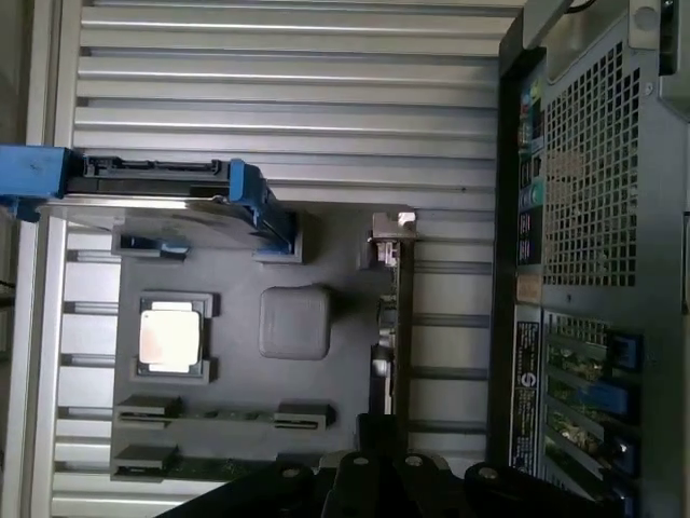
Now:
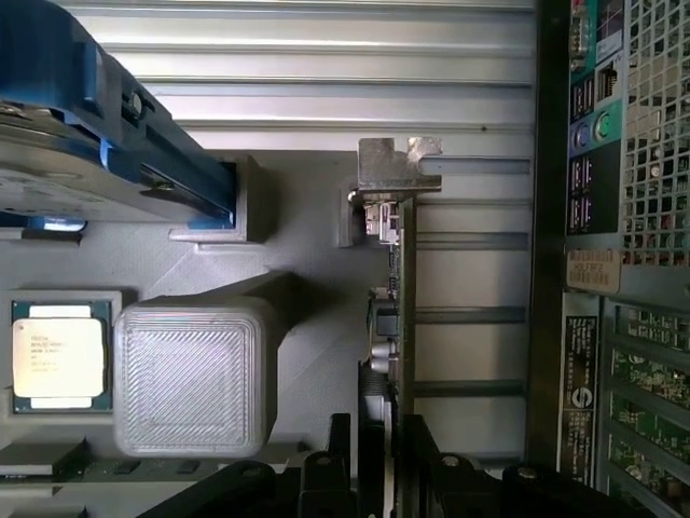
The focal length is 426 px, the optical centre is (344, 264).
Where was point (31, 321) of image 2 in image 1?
[153, 312]
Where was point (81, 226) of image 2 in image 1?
[186, 249]
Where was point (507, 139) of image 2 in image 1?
[479, 197]
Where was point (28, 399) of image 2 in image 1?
[147, 364]
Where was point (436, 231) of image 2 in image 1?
[428, 260]
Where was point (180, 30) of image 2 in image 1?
[257, 119]
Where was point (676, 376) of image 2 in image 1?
[596, 366]
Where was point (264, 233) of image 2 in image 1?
[311, 258]
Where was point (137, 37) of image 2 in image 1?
[228, 123]
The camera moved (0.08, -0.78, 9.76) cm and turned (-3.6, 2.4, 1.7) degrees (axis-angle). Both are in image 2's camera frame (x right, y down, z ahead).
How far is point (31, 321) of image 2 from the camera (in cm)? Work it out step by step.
Match in image 1: (153, 312)
Lens distortion: small
Corrected for the turn = (153, 312) rotated by (3.6, -2.4, -1.7) degrees = (133, 292)
Shift in x = 133 - 31 = 102 px
Pixels from centre = 133 - 344 = -211 px
Depth = (focal length × move right - pixels from centre × move ahead) / shift = (426 × 0.08 - (-211) × 9.76) / 102 = (34.08 - (-2059.36)) / 102 = 2093.44 / 102 = 20.5 cm
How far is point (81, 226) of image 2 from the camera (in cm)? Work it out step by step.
Match in image 1: (186, 249)
Lens distortion: small
Corrected for the turn = (186, 249) rotated by (3.6, -2.4, -1.7) degrees = (164, 227)
Shift in x = 164 - 81 = 83 px
Pixels from centre = 164 - 344 = -180 px
Depth = (focal length × move right - pixels from centre × move ahead) / shift = (426 × 0.08 - (-180) × 9.76) / 83 = (34.08 - (-1756.8)) / 83 = 1790.88 / 83 = 21.6 cm
